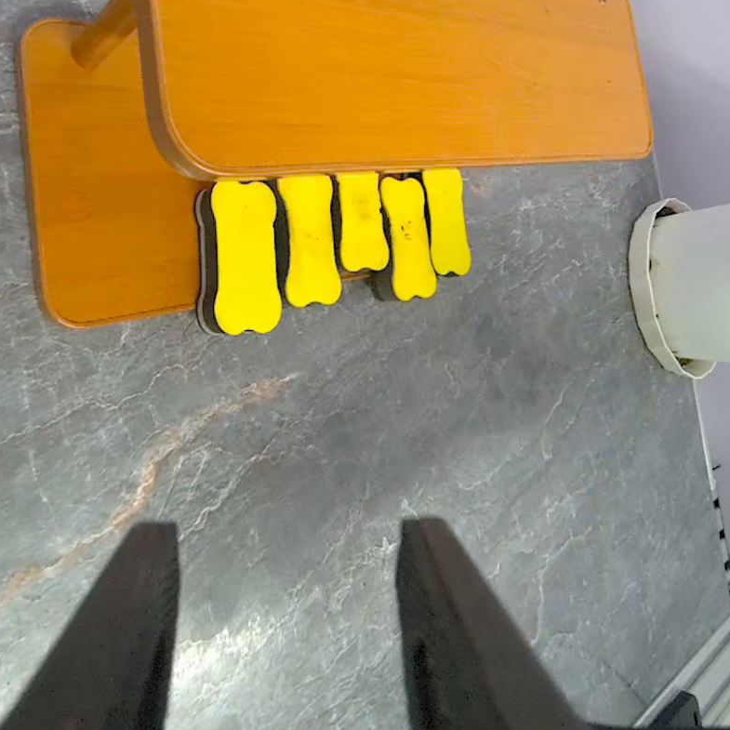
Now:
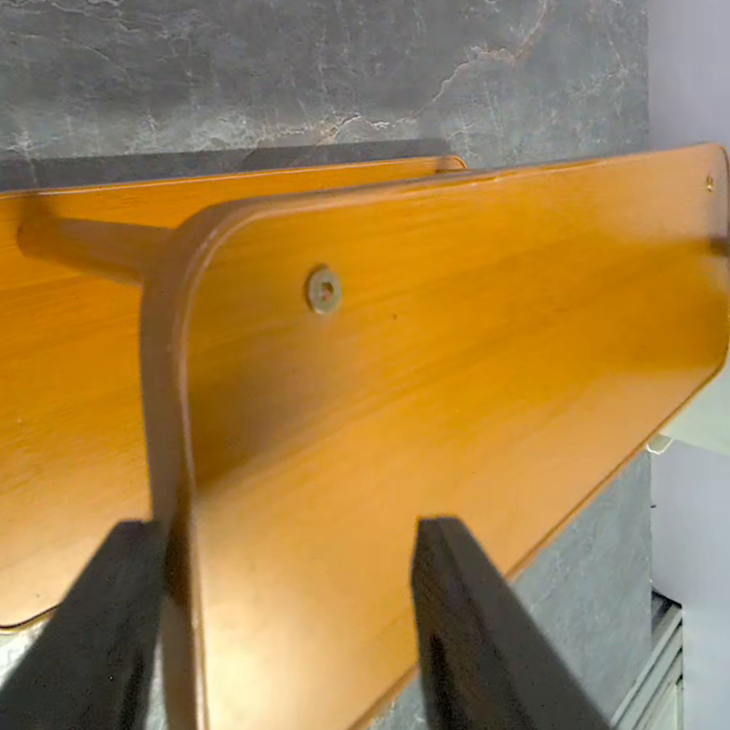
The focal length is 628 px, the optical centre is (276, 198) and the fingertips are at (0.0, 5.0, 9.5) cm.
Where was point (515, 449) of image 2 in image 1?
[403, 78]
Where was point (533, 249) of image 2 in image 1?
out of view
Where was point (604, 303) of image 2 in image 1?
[488, 31]
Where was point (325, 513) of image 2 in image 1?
[236, 25]
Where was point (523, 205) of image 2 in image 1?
out of view
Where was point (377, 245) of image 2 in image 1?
out of view
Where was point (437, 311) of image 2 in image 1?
out of view
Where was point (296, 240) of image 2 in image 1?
out of view
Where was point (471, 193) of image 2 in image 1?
out of view
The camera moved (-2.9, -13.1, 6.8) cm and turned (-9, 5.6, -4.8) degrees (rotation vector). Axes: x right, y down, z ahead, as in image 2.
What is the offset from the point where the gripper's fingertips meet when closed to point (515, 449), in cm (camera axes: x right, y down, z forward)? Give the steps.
In image 1: (403, 78)
Lens distortion: small
With the camera's turn undone = (403, 78) rotated by (9, -5.6, 4.8) degrees = (358, -16)
Shift in y = -16 - 449 = -465 px
Pixels from centre = -16 - 198 = -214 px
Depth = (focal length * move down - pixels from centre * move ahead) / shift = (628 * (-13.1) - (-214) * 6.8) / (-465) = (-8226.8 - (-1455.2)) / (-465) = -6771.6 / (-465) = 14.6 cm
Right of the camera ≈ 5.6 cm
Down from the camera ≈ 5.5 cm
From the fingertips = (right, down, depth) - fingertips = (5.6, 5.5, 14.6) - (0.0, 5.0, 9.5) = (5.6, 0.5, 5.1) cm
Between the fingers? no
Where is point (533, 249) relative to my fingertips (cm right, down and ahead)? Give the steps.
In image 1: out of view, so can't triangulate
Depth ≈ 15.8 cm
Right of the camera = (x - centre x) * depth / focal length = (533 - 276) * 15.8 / 628 = 6.5 cm
Down from the camera = (y - centre y) * depth / focal length = (249 - 198) * 15.8 / 628 = 1.3 cm
From the fingertips = (right, down, depth) - fingertips = (6.5, 1.3, 15.8) - (0.0, 5.0, 9.5) = (6.5, -3.7, 6.3) cm
Between the fingers? no
